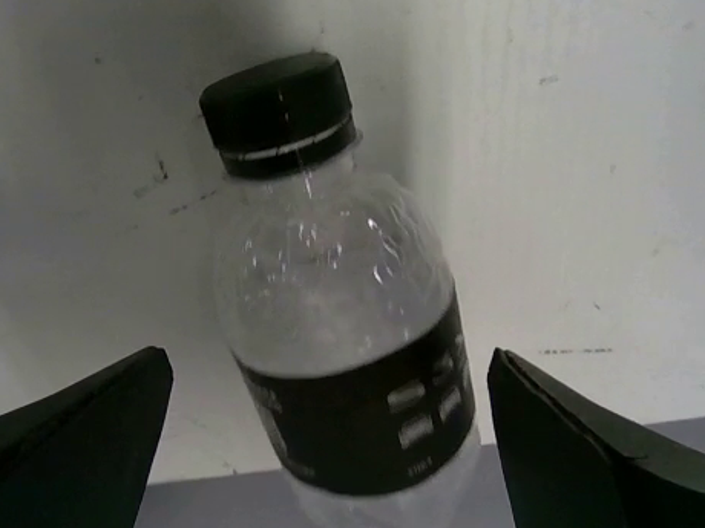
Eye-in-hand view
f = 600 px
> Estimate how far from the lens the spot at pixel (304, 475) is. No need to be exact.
15 cm
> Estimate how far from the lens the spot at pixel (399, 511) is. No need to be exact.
15 cm
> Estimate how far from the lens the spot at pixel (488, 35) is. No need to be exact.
14 cm
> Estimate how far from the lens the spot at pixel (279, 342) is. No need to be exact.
13 cm
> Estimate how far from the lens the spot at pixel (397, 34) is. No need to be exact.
14 cm
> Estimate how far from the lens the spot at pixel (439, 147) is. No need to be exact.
16 cm
